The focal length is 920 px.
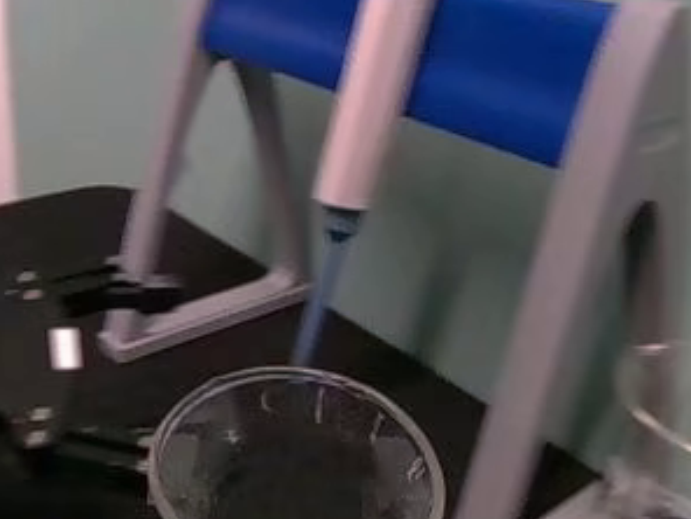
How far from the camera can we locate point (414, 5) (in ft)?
1.33

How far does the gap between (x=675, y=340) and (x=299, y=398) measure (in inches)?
12.49

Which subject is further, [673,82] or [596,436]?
[596,436]

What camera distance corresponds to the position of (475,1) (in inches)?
16.00

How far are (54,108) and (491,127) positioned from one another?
69.6 centimetres

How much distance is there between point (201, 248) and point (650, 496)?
44.9 centimetres

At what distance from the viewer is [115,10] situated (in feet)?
2.72

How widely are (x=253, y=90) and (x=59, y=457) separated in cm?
31.5

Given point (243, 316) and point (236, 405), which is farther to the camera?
point (243, 316)

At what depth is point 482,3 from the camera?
0.41 m

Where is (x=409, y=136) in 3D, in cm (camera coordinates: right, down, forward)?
(4.0, -7.9, 59.1)

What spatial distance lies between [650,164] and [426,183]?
226 millimetres

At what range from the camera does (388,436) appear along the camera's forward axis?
17.0 centimetres

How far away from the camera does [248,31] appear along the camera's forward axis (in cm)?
51.0

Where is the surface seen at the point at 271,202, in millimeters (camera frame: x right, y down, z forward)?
(-53, -41, 653)

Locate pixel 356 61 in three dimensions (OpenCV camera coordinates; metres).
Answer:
(0.004, -0.090, 0.415)

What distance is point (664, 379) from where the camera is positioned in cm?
43.8

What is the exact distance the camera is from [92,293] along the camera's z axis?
397 mm

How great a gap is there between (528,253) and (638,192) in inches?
6.63

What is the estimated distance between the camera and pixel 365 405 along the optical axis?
171mm

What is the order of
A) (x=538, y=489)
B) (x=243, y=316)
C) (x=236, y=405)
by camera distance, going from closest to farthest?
1. (x=236, y=405)
2. (x=538, y=489)
3. (x=243, y=316)

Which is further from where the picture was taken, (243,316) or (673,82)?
(243,316)

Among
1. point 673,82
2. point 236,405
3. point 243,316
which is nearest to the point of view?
point 236,405
